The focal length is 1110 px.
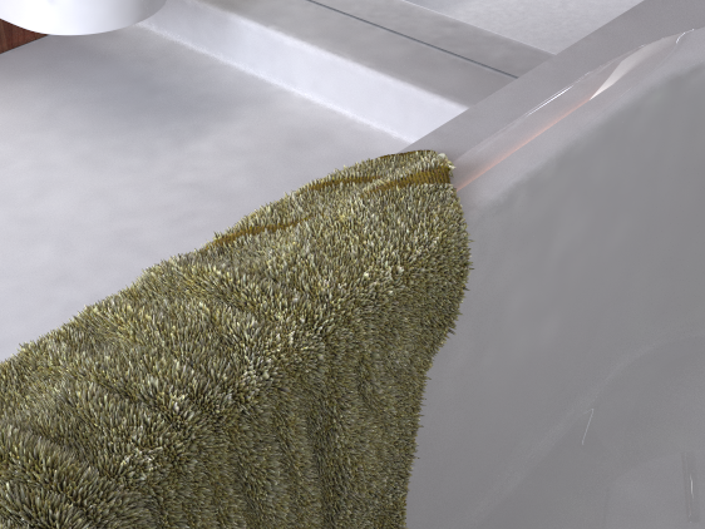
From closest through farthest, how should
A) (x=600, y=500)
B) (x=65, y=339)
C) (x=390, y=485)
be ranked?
(x=65, y=339) → (x=390, y=485) → (x=600, y=500)

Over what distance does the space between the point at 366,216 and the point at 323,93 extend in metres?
1.27

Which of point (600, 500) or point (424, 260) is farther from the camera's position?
point (600, 500)

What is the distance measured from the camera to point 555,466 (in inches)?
57.5

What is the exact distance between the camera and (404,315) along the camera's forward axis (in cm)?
111

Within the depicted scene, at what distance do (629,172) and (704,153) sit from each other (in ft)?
0.59

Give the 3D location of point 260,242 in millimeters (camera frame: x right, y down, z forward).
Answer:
(-95, -23, 1157)

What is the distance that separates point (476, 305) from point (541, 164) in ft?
0.60

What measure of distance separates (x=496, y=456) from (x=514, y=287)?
0.23 meters

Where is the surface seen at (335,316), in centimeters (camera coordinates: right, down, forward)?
(-2, 5, 105)

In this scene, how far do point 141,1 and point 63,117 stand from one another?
0.35m

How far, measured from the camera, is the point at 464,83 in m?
2.19

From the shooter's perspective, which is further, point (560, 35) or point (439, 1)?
point (439, 1)

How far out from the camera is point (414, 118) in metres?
2.22

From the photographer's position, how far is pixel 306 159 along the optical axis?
2213 mm

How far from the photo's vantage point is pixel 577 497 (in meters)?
1.42

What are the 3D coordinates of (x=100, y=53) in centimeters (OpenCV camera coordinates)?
(-58, -49, 260)

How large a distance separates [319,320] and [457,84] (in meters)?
1.25

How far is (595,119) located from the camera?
136cm

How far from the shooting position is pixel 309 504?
1.08 meters

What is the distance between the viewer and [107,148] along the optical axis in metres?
2.26

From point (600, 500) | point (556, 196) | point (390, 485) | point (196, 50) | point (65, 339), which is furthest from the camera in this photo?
point (196, 50)

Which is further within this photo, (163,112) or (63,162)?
(163,112)
